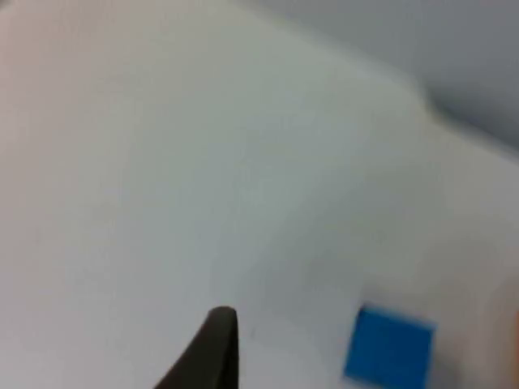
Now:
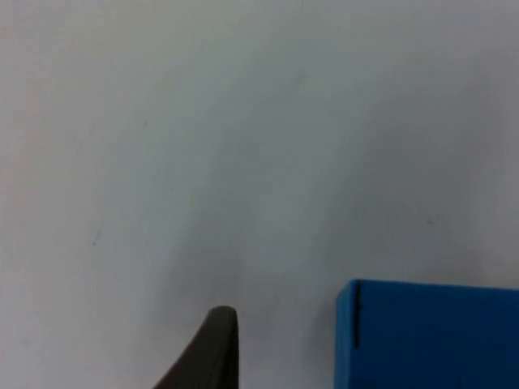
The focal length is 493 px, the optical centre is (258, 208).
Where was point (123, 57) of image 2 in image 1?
[296, 160]
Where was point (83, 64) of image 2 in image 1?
[277, 159]
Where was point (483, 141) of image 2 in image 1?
[455, 238]
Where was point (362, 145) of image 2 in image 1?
[399, 227]
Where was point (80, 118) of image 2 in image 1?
[272, 184]
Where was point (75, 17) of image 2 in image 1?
[277, 135]
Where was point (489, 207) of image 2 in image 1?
[449, 268]
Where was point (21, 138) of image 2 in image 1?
[244, 187]
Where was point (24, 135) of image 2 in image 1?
[246, 186]
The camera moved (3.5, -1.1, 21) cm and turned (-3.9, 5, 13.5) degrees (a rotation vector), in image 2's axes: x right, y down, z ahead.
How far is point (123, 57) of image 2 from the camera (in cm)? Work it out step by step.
In image 1: (296, 160)
Lens distortion: small
Corrected for the turn = (296, 160) rotated by (3.9, -5, -13.5) degrees = (237, 124)
Parallax in x = 237 - 123 = 114 px
Pixels from centre = 237 - 258 = -21 px
Depth = (focal length · move right - pixels from centre · move ahead) / parallax = (493 · 3.5 - (-21) · 21) / 114 = (1725.5 - (-441)) / 114 = 2166.5 / 114 = 19.0 cm
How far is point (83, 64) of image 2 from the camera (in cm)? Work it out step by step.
In image 1: (277, 159)
Lens distortion: small
Corrected for the turn = (277, 159) rotated by (3.9, -5, -13.5) degrees = (218, 127)
Parallax in x = 218 - 83 = 135 px
Pixels from centre = 218 - 258 = -40 px
Depth = (focal length · move right - pixels from centre · move ahead) / parallax = (493 · 3.5 - (-40) · 21) / 135 = (1725.5 - (-840)) / 135 = 2565.5 / 135 = 19.0 cm
